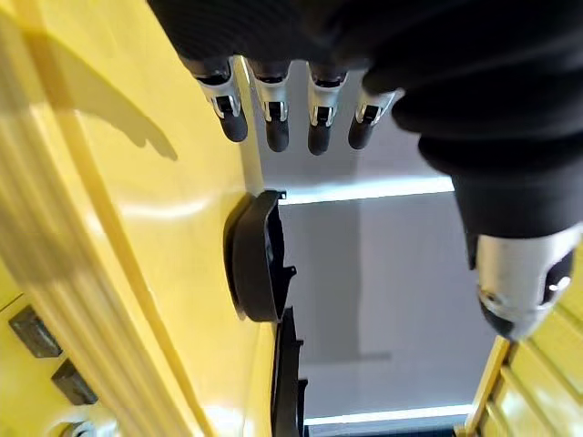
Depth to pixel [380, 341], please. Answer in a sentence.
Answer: The distance between the lens and pixel [380, 341] is 48.0 in.
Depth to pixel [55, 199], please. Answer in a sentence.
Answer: The distance between the lens and pixel [55, 199] is 4.4 in.
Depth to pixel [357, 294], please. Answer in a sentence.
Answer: The distance between the lens and pixel [357, 294] is 43.1 in.
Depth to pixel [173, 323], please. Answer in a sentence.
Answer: The distance between the lens and pixel [173, 323] is 6.2 in.
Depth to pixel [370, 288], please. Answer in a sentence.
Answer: The distance between the lens and pixel [370, 288] is 42.7 in.
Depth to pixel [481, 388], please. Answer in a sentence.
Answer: The distance between the lens and pixel [481, 388] is 38.8 in.
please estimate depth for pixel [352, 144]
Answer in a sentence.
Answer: Seen from the camera, pixel [352, 144] lies at a depth of 7.9 in.
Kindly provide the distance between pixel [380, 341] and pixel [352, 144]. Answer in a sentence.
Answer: A string stretched from pixel [380, 341] to pixel [352, 144] would measure 47.0 in.
